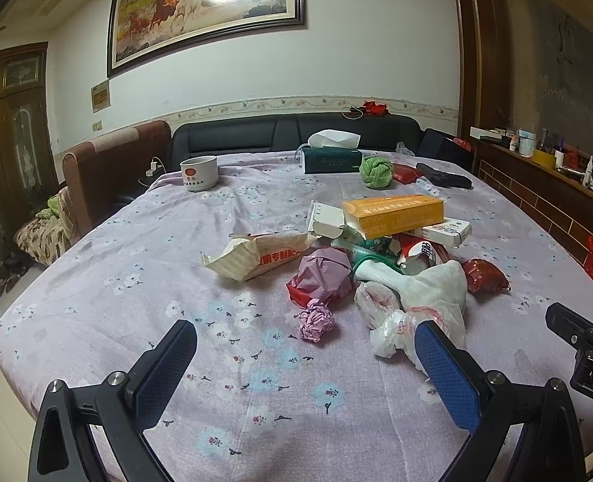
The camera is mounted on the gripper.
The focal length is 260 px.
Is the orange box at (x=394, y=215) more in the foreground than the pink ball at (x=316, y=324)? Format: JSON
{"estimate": false}

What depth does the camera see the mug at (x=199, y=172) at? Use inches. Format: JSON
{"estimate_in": 20.0}

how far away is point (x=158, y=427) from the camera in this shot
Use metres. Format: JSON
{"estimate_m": 0.116}

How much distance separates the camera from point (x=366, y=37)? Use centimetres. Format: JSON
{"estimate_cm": 136.6}

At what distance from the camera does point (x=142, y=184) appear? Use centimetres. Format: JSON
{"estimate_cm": 149.2}

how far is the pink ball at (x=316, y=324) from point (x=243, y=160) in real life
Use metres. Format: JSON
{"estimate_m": 0.598}

